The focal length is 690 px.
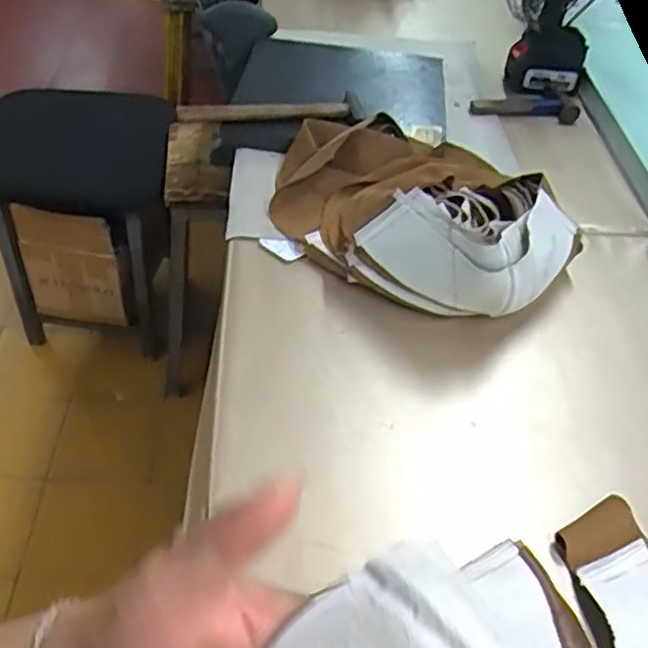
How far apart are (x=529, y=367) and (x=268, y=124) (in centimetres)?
47.2

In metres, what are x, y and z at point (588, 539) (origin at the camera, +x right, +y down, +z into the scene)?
(0.208, 0.170, 0.543)

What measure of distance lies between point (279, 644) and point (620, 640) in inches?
14.65

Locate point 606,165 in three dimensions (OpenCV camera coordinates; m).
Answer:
(0.406, -0.228, 0.991)

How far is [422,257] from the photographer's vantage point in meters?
0.659

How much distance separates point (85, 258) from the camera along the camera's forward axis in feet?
4.369

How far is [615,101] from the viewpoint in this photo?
53.60 inches

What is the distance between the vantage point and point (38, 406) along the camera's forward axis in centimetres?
143.2

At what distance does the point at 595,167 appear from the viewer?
0.987 metres

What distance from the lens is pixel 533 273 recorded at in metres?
0.668

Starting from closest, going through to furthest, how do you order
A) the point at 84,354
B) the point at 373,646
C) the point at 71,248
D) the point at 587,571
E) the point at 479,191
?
1. the point at 373,646
2. the point at 587,571
3. the point at 479,191
4. the point at 71,248
5. the point at 84,354

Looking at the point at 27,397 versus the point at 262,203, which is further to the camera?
the point at 27,397

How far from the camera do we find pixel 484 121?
1.021 meters

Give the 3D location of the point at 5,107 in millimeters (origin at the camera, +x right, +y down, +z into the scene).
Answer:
(-588, -399, 1272)

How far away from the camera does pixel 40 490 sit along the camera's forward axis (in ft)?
4.472

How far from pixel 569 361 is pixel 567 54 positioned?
58.6cm

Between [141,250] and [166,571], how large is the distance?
119.7 cm

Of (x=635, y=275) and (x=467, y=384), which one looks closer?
(x=467, y=384)

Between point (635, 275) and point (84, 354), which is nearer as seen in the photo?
point (635, 275)

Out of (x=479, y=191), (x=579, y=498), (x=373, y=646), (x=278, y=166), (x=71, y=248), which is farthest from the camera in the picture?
(x=71, y=248)

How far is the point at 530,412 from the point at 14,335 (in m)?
1.368

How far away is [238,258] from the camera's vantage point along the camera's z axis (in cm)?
75.3

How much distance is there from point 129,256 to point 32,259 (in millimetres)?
185
